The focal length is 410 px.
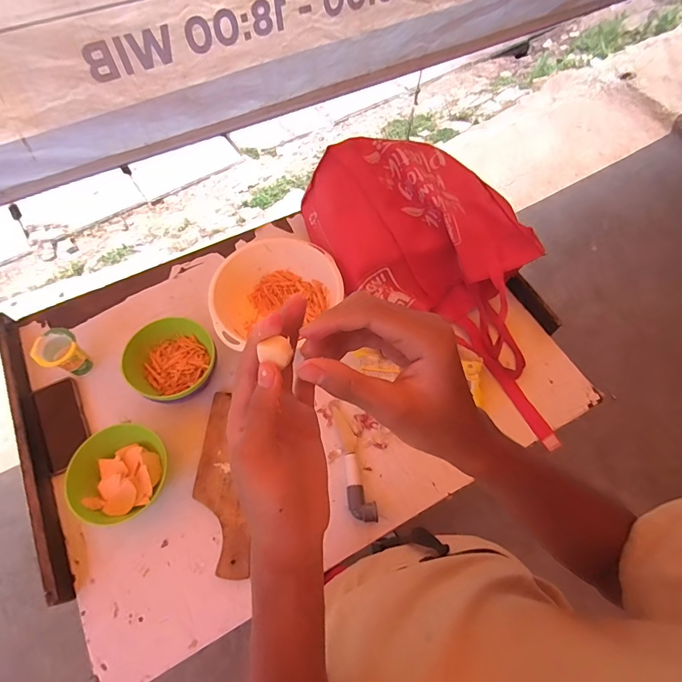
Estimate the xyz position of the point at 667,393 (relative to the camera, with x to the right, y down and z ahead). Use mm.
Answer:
(1347, 215, 1691)

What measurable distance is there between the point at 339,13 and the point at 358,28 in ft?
0.23

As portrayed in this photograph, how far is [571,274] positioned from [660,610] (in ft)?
5.86

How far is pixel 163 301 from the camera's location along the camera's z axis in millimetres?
864

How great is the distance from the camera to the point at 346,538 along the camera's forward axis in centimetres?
66.8

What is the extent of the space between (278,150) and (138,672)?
247.2 cm

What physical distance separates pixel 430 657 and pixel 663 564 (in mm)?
183

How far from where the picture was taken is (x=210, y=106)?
1112mm

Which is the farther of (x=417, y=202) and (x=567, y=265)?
(x=567, y=265)

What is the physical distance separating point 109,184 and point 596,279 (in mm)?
2583

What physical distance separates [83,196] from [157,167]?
1.428 ft

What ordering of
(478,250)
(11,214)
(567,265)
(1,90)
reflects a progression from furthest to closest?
(11,214)
(567,265)
(1,90)
(478,250)

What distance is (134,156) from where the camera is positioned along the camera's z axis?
1.11 meters

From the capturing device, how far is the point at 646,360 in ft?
5.56

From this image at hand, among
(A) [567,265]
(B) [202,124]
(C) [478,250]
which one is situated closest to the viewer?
(C) [478,250]

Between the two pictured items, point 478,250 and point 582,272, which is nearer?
point 478,250

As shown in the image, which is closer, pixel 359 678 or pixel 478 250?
pixel 359 678

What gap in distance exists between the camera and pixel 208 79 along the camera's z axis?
106.1cm

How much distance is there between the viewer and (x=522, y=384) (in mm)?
800

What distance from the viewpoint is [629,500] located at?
1432mm

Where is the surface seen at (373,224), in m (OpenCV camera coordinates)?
(0.063, -0.223, 0.784)

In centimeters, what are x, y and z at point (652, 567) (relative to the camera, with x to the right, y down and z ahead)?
(22.8, 16.6, 30.0)

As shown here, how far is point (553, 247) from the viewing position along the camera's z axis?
189.9 centimetres
